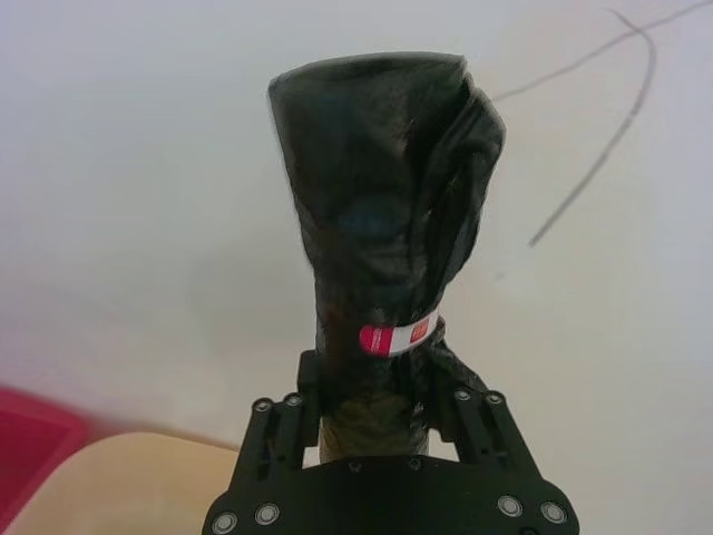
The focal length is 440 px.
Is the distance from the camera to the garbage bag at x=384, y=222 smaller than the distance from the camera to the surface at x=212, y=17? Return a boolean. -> true
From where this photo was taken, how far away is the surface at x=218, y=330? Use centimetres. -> 28.7 cm or so.
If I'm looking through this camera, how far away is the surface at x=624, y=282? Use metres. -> Roughly 0.233 m from the viewpoint.
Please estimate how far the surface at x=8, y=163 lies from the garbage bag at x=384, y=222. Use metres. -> They're about 0.247 m apart.
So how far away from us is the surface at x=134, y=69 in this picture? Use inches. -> The depth is 8.5 in.
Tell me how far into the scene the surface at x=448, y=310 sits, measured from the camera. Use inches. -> The surface at x=448, y=310 sits about 10.3 in away.
